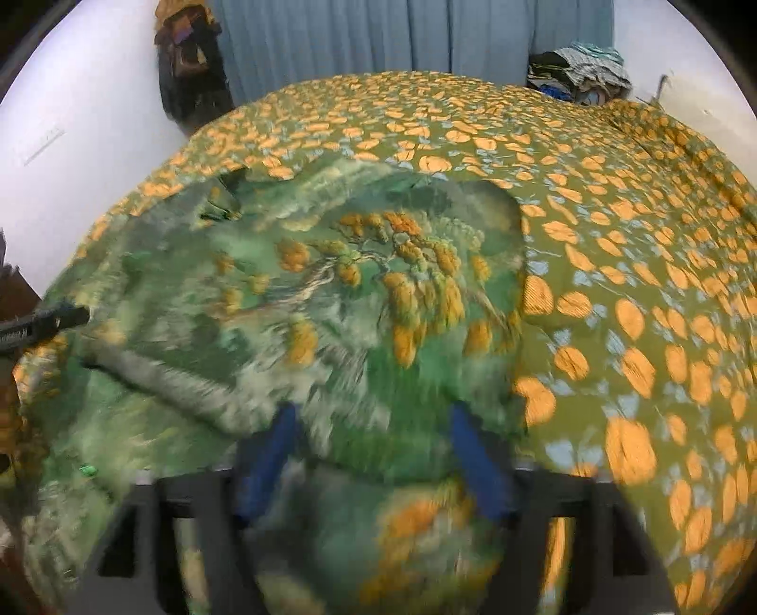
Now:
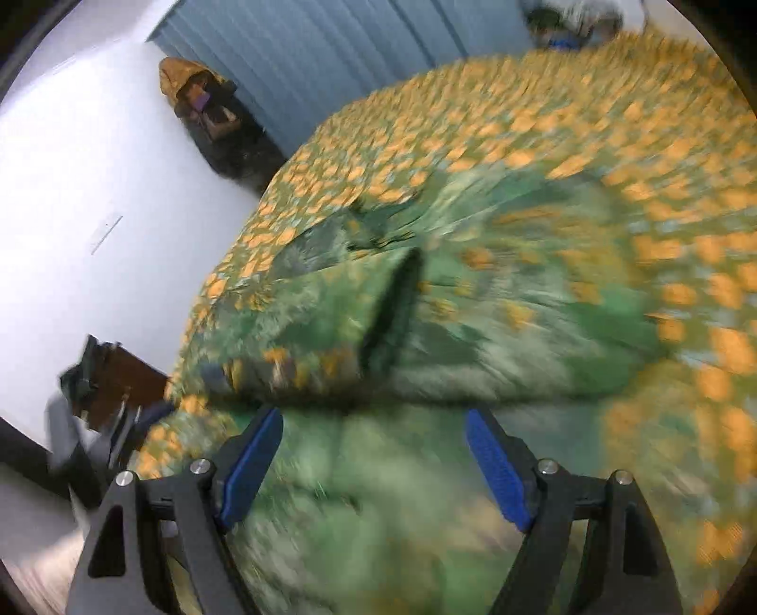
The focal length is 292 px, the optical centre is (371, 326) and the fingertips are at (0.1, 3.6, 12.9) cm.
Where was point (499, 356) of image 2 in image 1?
[256, 385]
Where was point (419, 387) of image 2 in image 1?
[170, 386]
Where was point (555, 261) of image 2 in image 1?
[378, 287]
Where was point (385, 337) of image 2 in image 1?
[159, 318]
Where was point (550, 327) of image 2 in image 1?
[332, 369]
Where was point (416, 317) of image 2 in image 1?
[201, 301]
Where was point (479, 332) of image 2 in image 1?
[251, 346]
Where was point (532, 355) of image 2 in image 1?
[294, 397]
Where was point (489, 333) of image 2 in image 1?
[260, 352]
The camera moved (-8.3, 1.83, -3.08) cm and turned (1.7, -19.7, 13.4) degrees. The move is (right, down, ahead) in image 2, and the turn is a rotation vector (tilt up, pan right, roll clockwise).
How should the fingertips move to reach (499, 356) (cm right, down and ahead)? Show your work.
Match in image 1: (256, 385)
Lens distortion: too large to triangulate
Depth by eye ≈ 16.9 cm
Right of the camera ≈ 8.0 cm
Down from the camera ≈ 1.8 cm
Offset = (right, down, depth) - fingertips = (8.0, 1.8, 16.9) - (0.1, 3.6, 12.9) = (7.9, -1.8, 4.0) cm
Between the fingers? no
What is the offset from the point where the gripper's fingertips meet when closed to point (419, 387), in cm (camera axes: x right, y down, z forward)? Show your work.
Match in image 1: (170, 386)
Lens distortion: too large to triangulate
Depth by eye ≈ 19.0 cm
Right of the camera = (x - centre x) × depth / focal length = (419 - 371) × 19.0 / 292 = 3.1 cm
Down from the camera = (y - centre y) × depth / focal length = (387 - 326) × 19.0 / 292 = 4.0 cm
Offset = (right, down, depth) - fingertips = (3.1, 4.0, 19.0) - (0.1, 3.6, 12.9) = (3.0, 0.4, 6.1) cm
Between the fingers? no
